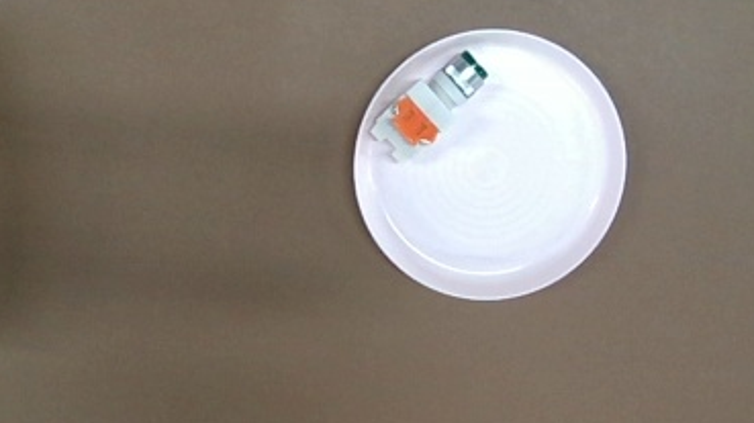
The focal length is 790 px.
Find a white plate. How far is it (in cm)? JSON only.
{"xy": [509, 201], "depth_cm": 55.9}
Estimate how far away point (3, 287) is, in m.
0.598
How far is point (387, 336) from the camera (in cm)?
59.2
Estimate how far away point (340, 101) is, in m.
0.550
